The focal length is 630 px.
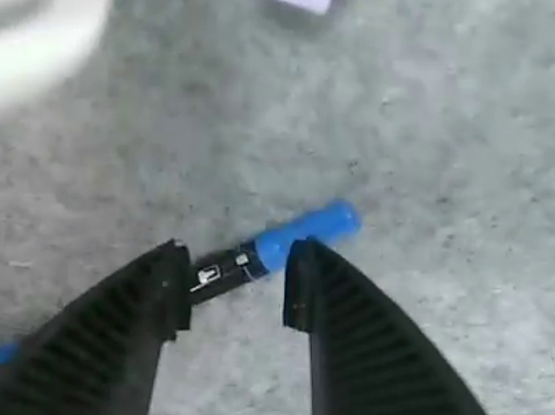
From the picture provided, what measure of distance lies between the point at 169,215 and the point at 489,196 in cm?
8.0

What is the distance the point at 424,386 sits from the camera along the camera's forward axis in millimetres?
93

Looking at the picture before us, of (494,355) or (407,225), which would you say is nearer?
(407,225)

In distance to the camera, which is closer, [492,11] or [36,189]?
[492,11]

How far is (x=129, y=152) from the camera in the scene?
0.15 metres

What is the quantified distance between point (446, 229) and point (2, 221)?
11.5cm

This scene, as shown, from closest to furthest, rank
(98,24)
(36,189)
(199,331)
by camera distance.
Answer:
(98,24)
(36,189)
(199,331)

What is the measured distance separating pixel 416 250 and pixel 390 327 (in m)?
0.06

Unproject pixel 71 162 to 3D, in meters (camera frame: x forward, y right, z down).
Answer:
(0.152, -0.051, -0.011)

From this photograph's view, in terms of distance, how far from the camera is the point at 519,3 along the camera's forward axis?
0.13 metres

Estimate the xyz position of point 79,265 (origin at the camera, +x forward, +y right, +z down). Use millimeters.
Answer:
(168, -54, 16)

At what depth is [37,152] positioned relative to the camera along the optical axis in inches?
5.91

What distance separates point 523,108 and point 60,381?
114 mm

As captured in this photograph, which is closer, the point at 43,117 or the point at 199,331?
the point at 43,117

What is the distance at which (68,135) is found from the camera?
14.8cm

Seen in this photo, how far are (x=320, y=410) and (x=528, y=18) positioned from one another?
94mm

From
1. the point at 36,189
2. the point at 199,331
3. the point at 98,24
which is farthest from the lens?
the point at 199,331

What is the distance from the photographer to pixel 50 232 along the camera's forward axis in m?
0.16

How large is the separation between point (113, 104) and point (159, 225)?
35 millimetres

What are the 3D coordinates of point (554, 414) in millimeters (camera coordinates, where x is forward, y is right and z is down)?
(197, 82, 61)

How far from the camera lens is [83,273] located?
0.554ft

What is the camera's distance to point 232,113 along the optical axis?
5.75 inches

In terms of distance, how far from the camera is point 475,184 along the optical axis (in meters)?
0.16
